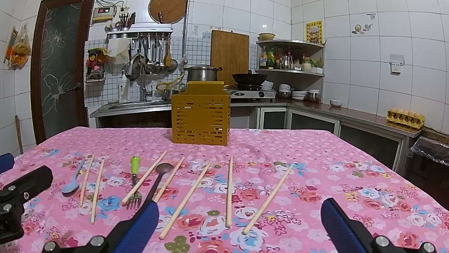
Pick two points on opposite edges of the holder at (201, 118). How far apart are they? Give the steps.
Real span ≈ 15.6 cm
Edges: (171, 113), (230, 113)
Apparent span = 230 − 171 = 59 px
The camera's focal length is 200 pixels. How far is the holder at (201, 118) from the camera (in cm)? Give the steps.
Depth = focal length × real span ÷ apparent span = 200 × 15.6 ÷ 59 = 52.9 cm
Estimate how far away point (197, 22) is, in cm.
161.1
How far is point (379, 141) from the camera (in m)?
0.997
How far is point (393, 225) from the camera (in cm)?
19.1
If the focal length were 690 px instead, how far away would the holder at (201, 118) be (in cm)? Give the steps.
Depth = focal length × real span ÷ apparent span = 690 × 15.6 ÷ 59 = 182.4 cm
